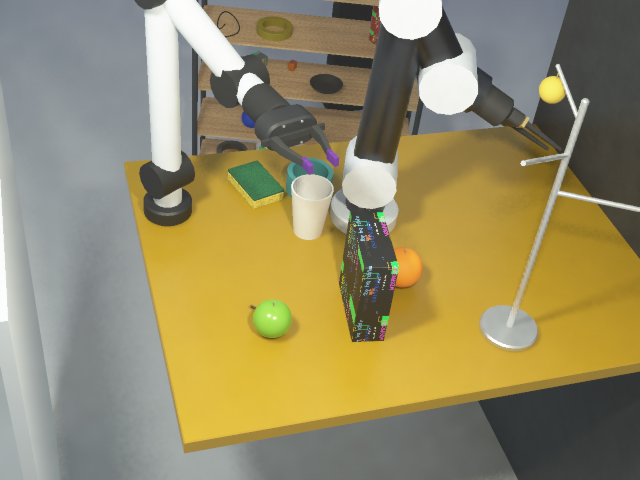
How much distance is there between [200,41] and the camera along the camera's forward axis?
1566 millimetres

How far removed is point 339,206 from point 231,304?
0.330 meters

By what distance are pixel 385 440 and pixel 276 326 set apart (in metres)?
1.122

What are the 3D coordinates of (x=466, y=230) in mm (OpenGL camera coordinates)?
(302, 20, -1899)

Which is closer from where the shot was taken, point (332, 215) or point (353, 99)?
point (332, 215)

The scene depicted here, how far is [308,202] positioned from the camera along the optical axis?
5.749ft

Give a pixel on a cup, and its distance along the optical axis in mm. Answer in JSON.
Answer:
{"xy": [310, 210], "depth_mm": 1768}

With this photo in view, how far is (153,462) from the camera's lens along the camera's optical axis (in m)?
2.471

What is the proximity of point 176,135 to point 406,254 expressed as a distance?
482 mm

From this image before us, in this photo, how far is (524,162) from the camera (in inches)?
51.29

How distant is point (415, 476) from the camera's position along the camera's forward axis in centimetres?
251.7

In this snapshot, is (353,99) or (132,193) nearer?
(132,193)

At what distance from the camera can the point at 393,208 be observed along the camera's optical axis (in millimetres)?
1875

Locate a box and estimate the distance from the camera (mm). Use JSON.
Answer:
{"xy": [368, 275], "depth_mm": 1529}

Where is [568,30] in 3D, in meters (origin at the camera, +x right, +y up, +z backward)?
(0.550, 0.464, -2.037)

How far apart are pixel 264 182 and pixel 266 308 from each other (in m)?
0.398

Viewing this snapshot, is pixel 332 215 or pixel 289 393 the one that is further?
pixel 332 215

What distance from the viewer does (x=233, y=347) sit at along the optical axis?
1602 mm

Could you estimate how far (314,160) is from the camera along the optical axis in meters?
1.949
